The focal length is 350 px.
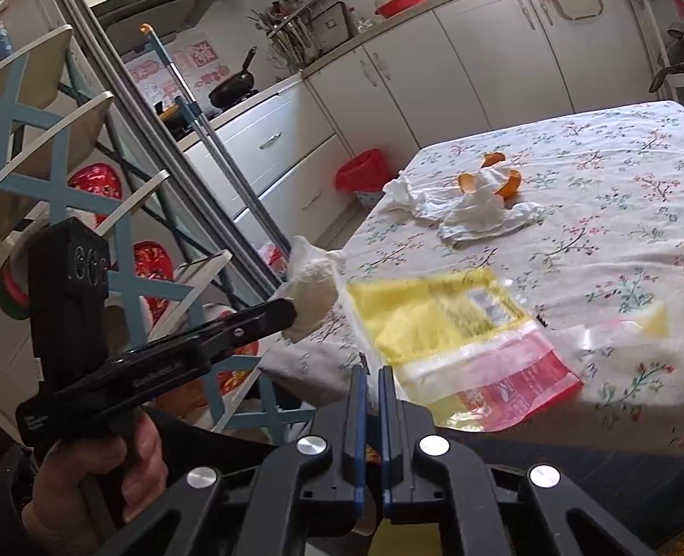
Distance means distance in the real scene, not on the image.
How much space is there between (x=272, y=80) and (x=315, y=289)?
2242mm

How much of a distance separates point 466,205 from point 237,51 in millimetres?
2181

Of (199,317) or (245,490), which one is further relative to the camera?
(199,317)

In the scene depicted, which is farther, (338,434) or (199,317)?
(199,317)

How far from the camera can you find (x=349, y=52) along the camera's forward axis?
52.62 inches

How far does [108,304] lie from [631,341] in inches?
21.87

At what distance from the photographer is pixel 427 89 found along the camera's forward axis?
51.13 inches

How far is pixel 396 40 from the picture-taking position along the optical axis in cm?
119.6

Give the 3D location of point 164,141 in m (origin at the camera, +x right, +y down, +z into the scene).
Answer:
(-0.376, -0.284, 0.628)

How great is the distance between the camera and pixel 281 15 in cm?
171.2

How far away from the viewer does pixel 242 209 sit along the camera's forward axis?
1335 millimetres

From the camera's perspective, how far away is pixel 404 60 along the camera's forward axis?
4.100ft

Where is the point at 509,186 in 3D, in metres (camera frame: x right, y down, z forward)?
(0.177, -0.100, 0.337)

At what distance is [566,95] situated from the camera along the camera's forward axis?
38.58 inches

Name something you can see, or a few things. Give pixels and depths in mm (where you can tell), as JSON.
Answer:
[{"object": "clear wrapper scrap", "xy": [630, 329]}, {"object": "blue folding rack", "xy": [59, 166]}, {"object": "mop handle", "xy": [213, 138], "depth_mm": 794}]

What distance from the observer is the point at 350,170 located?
5.067 ft

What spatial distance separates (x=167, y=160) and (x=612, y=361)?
2.526 feet

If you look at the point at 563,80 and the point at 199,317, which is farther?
the point at 563,80
